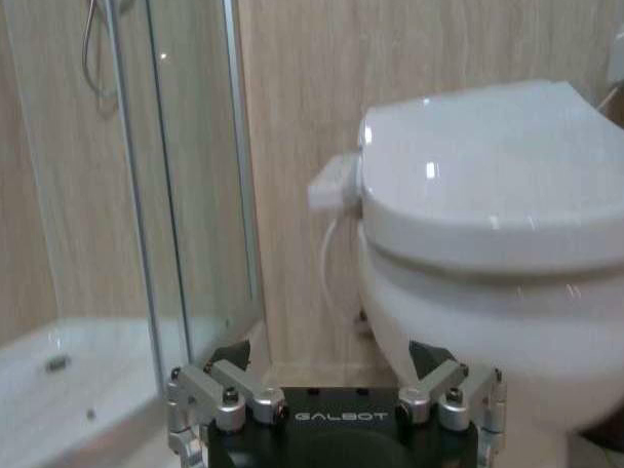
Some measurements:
Out of pixel <227, 327> and pixel <224, 131>, the one further from the camera is pixel <224, 131>.
Out of pixel <282, 436> and pixel <245, 159>, the one further from the camera is pixel <245, 159>.
Out of pixel <16, 251> and pixel <153, 124>, the one further from the camera is pixel <16, 251>.
Going straight from pixel <293, 342> to pixel <224, 131> covers 57.7 cm.
The estimated depth of pixel <293, 342> from the camera is 115.2 cm.
